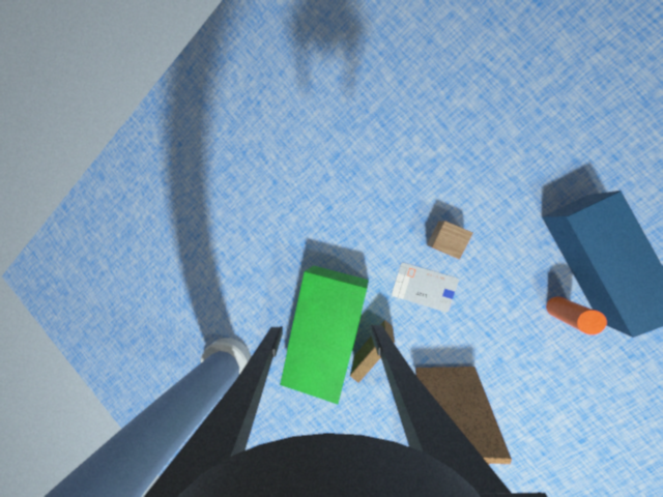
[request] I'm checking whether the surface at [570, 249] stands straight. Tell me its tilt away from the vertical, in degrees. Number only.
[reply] 0
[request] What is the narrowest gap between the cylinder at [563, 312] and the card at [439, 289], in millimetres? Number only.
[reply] 120
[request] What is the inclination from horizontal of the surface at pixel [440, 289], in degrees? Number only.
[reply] 0
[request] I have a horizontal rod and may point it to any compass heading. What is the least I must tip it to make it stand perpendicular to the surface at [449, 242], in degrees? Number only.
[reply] 90
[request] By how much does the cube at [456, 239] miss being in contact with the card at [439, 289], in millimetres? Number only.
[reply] 29
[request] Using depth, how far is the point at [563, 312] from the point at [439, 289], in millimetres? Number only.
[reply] 148
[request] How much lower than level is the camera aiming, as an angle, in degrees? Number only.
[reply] 79
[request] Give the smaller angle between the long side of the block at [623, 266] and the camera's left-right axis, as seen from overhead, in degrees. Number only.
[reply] 61
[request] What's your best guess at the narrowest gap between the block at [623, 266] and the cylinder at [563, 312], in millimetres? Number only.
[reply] 21
